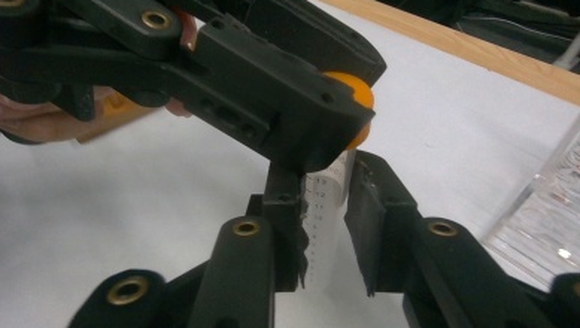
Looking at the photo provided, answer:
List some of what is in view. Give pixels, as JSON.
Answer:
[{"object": "clear graduated tube", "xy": [328, 206]}]

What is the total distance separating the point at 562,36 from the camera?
151.7 centimetres

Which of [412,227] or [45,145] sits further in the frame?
[45,145]

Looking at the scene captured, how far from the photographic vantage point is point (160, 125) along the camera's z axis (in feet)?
1.023

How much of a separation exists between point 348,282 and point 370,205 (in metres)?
0.144

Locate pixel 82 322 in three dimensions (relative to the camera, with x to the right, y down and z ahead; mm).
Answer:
(-32, 25, 51)

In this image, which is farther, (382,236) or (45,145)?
(45,145)

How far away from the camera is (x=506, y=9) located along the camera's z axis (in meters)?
1.710

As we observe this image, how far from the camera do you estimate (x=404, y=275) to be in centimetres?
7.9

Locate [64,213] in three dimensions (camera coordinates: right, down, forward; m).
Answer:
(-0.173, 0.038, 0.250)

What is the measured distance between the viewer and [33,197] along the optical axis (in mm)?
261

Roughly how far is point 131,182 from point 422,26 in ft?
1.417

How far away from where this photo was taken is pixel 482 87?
1.088 ft

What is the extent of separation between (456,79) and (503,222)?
17.6cm

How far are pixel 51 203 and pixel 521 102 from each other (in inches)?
16.95

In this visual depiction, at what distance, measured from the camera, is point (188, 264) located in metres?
0.220

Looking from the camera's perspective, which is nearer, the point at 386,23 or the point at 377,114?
the point at 377,114

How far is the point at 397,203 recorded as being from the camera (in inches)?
2.91
